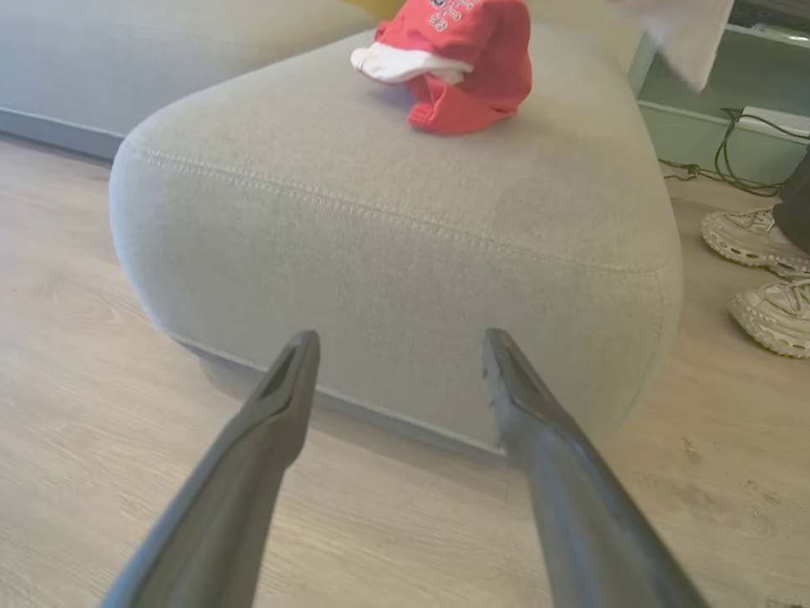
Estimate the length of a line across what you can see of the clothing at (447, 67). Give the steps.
Physical span ≈ 16.6 cm
Edge pixels: (356, 67), (531, 67)
Span in pixels = 531 − 356 = 175 px
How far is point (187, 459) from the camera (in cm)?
50.4
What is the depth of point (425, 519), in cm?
48.2
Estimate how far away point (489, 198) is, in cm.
32.8
